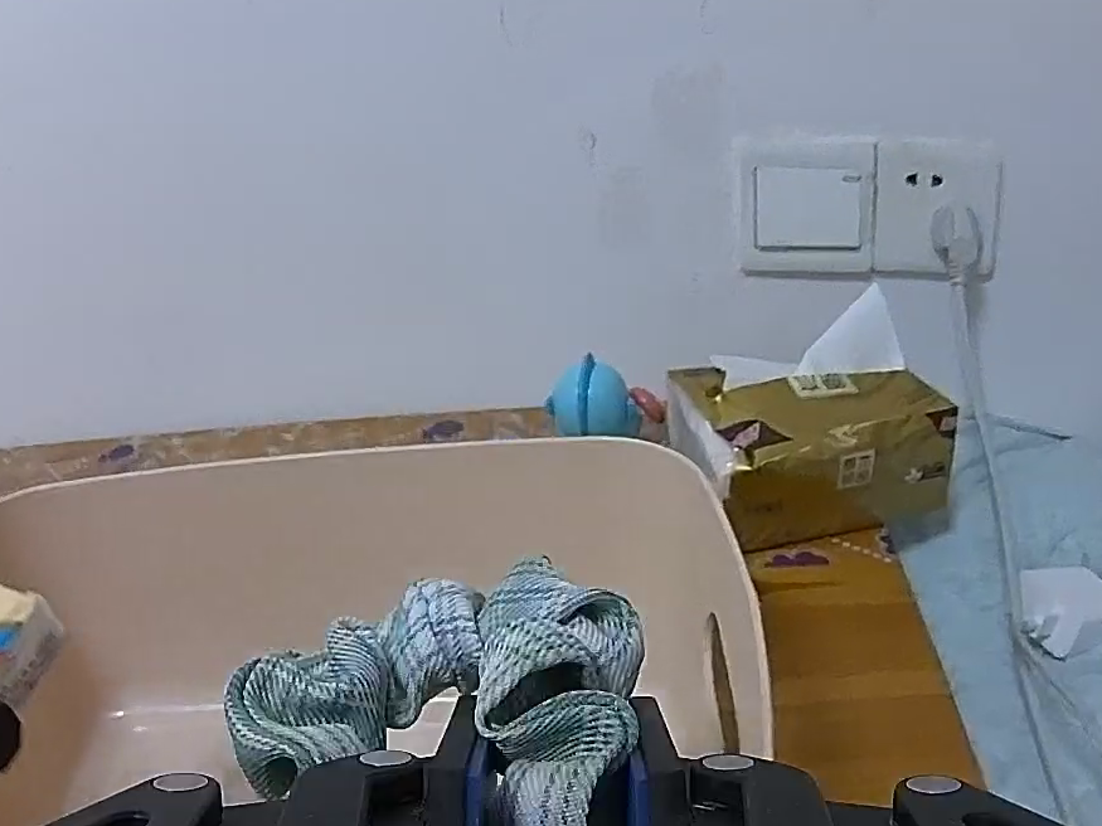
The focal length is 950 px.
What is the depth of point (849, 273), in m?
0.575
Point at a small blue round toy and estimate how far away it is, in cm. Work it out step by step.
Position in the image: (591, 401)
Opposite edges: (551, 394), (632, 395)
Apparent size = √((632 − 551)² + (395 − 394)²) = 81 px
Real size ≈ 4.6 cm
Distance from the camera = focal length × real size / apparent size = 950 × 4.6 / 81 = 54.0 cm
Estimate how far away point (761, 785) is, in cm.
9.2
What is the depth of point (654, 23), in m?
0.501
